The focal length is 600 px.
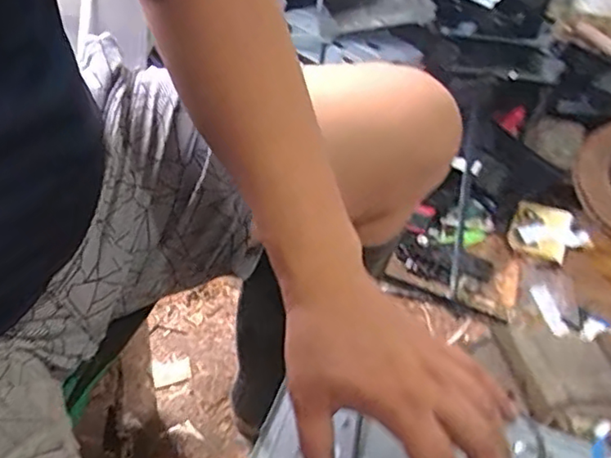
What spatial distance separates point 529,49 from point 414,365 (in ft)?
3.587

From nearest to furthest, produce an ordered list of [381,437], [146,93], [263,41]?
[263,41] → [381,437] → [146,93]

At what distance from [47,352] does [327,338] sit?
0.629 ft

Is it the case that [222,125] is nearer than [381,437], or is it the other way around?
[222,125]

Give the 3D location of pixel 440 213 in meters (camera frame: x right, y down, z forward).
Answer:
(0.233, -0.031, 1.137)

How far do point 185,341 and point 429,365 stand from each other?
0.609 m

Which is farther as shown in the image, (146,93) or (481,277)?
(481,277)

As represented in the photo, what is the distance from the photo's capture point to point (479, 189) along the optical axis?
1168 millimetres

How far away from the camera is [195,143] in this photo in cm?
46.1

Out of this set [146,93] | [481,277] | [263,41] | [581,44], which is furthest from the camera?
[581,44]

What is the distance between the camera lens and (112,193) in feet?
1.414

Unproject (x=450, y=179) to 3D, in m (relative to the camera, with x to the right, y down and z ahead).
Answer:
(0.250, -0.091, 1.137)

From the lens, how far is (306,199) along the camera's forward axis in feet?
1.140

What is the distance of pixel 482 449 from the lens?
1.101 feet

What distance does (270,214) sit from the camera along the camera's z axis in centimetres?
35.4

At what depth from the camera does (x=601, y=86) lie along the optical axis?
128.0 cm

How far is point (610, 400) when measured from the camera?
48.5 cm

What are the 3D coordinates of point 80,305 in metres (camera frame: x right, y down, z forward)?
(-0.159, 0.055, 0.405)

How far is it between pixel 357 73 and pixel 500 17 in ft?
2.805

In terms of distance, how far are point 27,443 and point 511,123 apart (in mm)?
1152

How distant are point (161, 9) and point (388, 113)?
24.0 cm

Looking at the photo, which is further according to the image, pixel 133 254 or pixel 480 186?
pixel 480 186

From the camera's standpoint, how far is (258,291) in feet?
2.135
